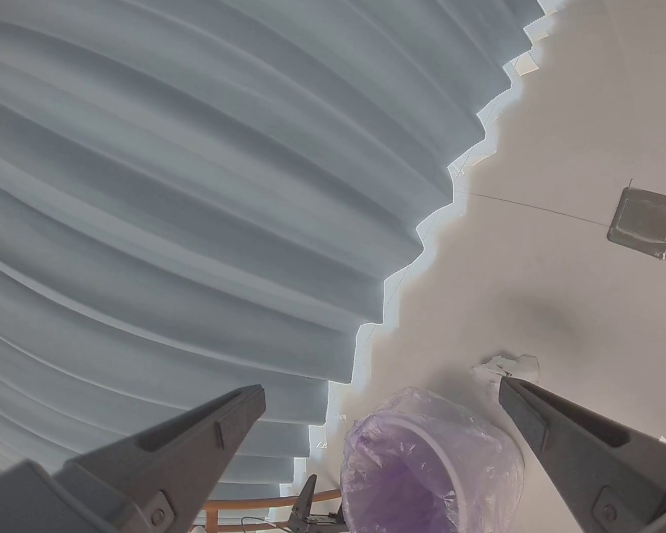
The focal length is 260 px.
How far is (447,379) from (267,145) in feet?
2.060

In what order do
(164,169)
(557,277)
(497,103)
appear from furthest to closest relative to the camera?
(497,103) > (164,169) > (557,277)

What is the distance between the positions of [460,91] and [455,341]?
0.632m

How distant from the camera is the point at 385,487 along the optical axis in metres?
0.327

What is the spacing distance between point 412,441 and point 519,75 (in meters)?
0.956

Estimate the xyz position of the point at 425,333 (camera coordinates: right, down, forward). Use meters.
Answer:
(0.224, 0.168, 0.594)

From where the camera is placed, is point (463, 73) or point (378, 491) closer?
point (378, 491)

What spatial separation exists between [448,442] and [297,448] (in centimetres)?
76.1

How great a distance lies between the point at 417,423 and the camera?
0.876ft

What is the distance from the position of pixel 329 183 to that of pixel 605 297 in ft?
1.917

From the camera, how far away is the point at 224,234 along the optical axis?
55.0cm

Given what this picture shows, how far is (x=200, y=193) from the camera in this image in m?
0.529

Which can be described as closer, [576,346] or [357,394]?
[576,346]

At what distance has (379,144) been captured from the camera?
52.1 centimetres

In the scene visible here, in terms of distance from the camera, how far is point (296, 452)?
0.793m

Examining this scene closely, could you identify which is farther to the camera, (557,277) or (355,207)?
(355,207)

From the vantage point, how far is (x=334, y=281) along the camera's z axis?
67.5 cm

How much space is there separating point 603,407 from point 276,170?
0.705 m

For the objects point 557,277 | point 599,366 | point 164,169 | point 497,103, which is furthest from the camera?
point 497,103

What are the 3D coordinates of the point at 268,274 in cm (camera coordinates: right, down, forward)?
(-14.4, 1.7, 58.0)

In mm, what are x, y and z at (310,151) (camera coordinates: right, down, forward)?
(-56, -251, 543)

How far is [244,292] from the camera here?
25.10 inches

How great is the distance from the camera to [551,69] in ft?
1.388
